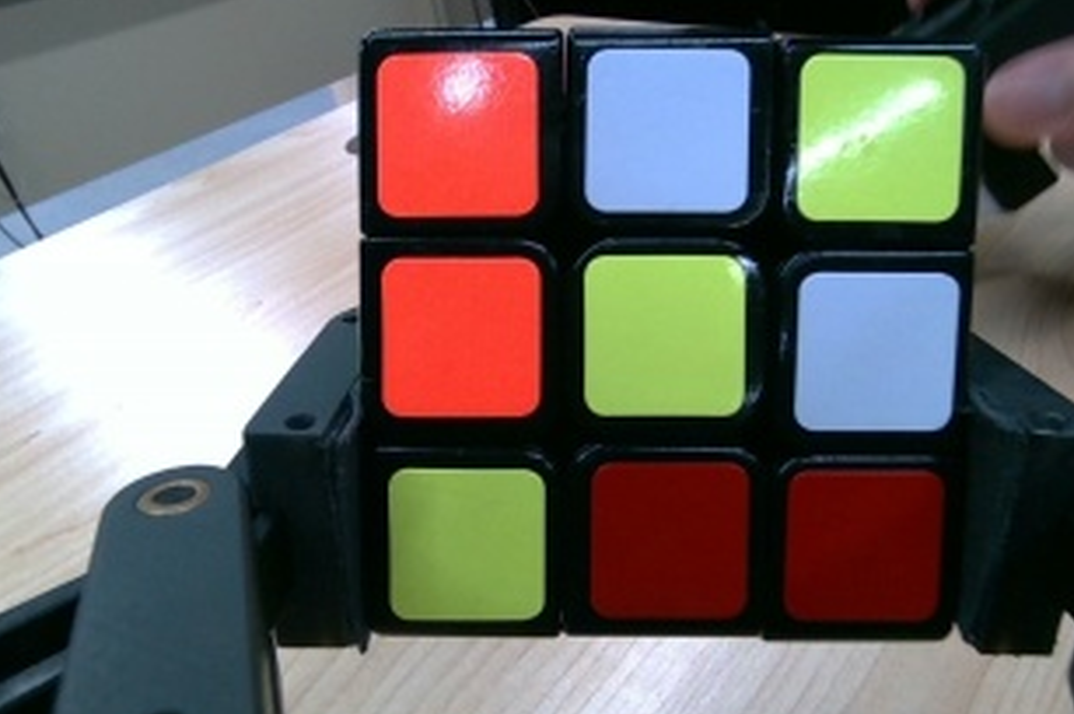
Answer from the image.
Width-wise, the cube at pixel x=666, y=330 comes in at 6.2 cm.
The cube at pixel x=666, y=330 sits 7.7 cm from the camera.
